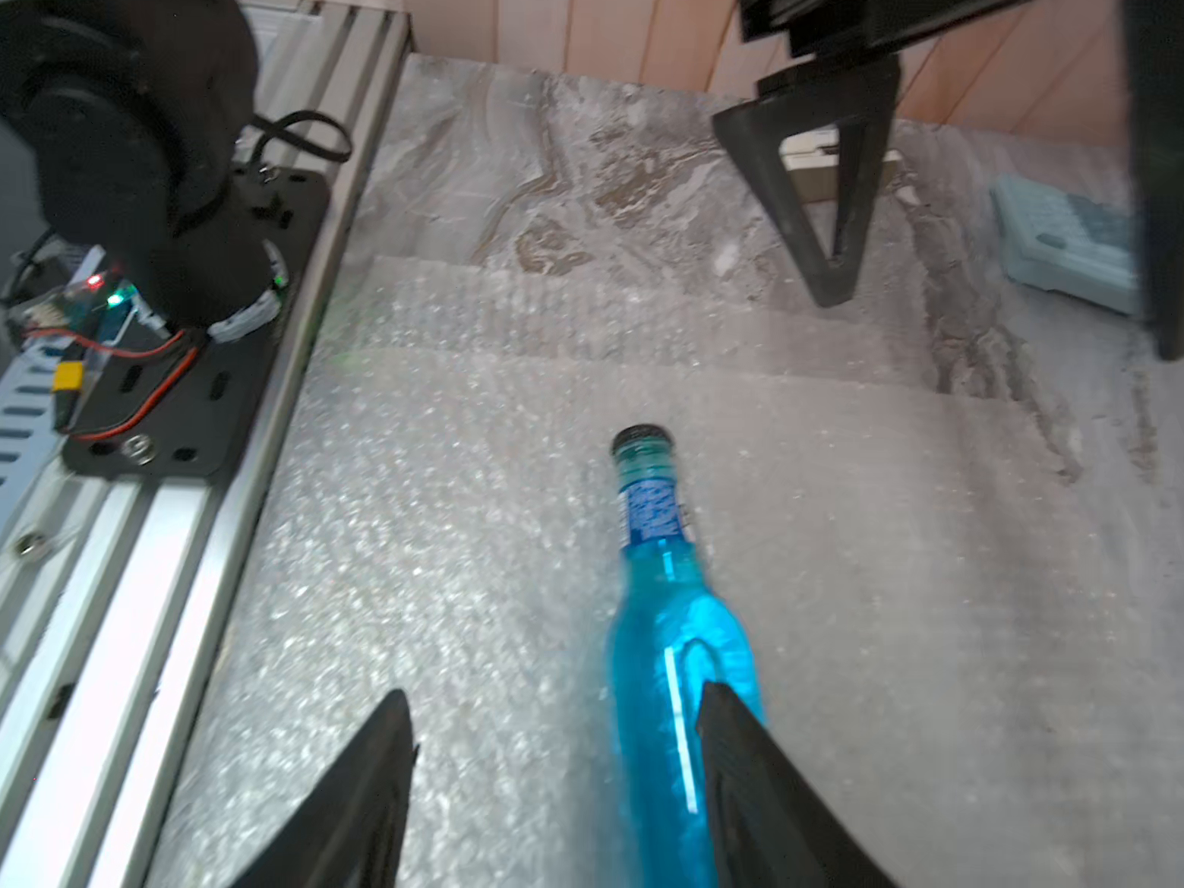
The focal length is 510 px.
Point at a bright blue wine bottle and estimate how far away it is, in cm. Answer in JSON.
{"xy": [676, 643], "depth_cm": 17.4}
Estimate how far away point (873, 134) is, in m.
0.174
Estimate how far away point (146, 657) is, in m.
0.195
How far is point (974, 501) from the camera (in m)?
0.266
